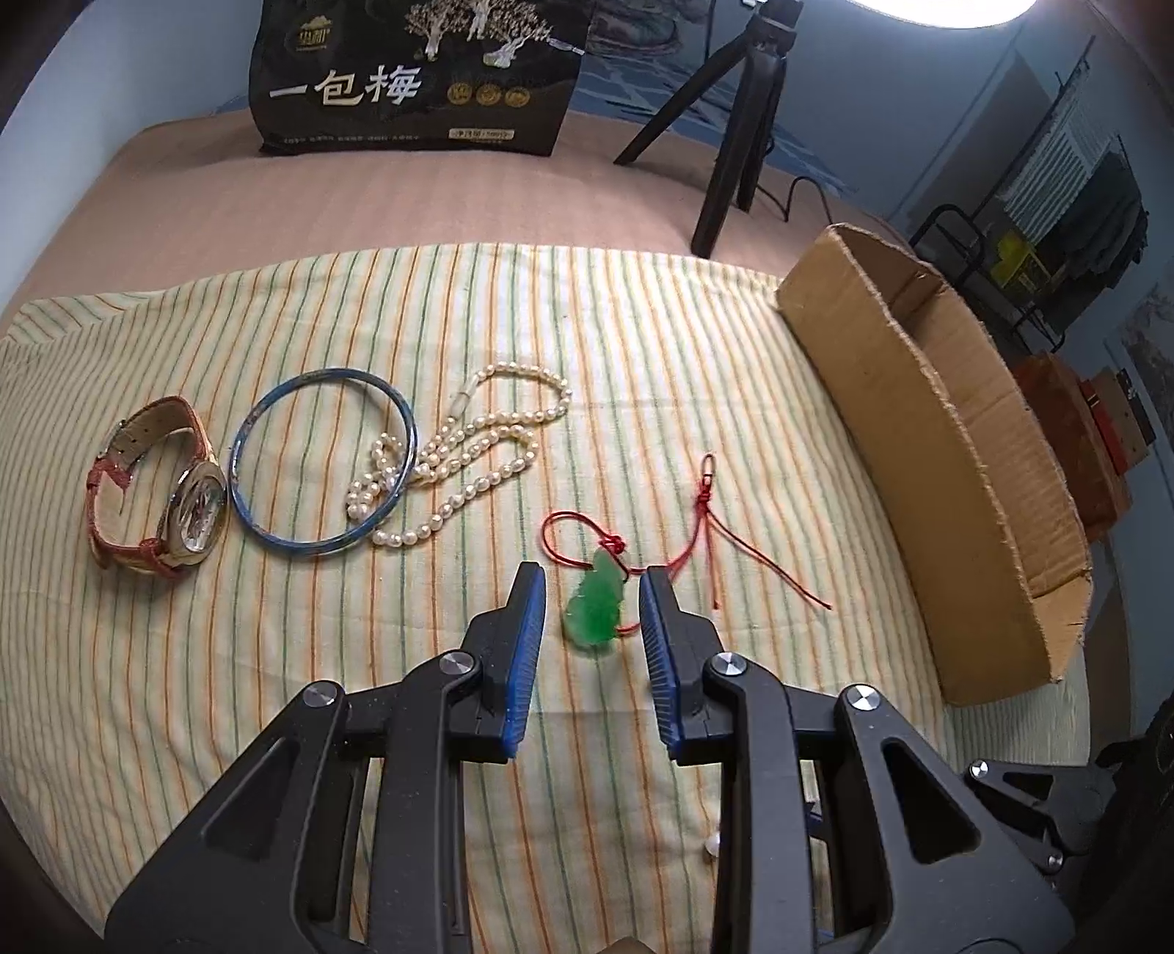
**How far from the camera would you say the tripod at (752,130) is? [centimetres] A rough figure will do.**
22 centimetres

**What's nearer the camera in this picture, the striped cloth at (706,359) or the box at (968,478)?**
the box

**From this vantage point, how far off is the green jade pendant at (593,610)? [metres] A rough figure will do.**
0.13 metres

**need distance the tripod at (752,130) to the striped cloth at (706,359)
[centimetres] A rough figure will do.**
17 centimetres

